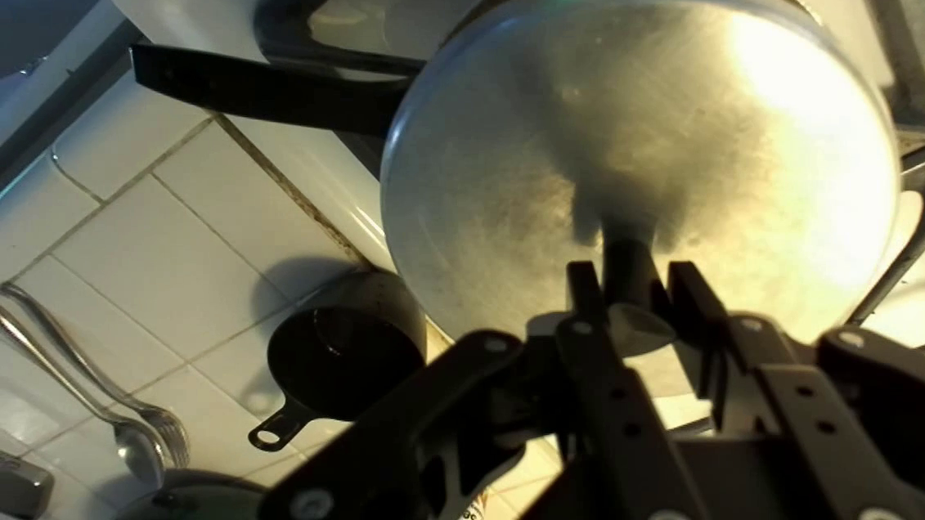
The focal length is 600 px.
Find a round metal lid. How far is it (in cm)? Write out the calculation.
Location: (644, 104)
Endpoints: (385, 150), (897, 156)
Size in the image = sqrt((897 - 385)^2 + (156 - 150)^2) = 512 px
Real size: about 13.8 cm
Distance = focal length * real size / size in the image = 600 * 13.8 / 512 = 16.2 cm
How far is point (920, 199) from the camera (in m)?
0.303
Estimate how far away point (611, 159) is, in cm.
16.3
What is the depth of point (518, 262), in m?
0.190
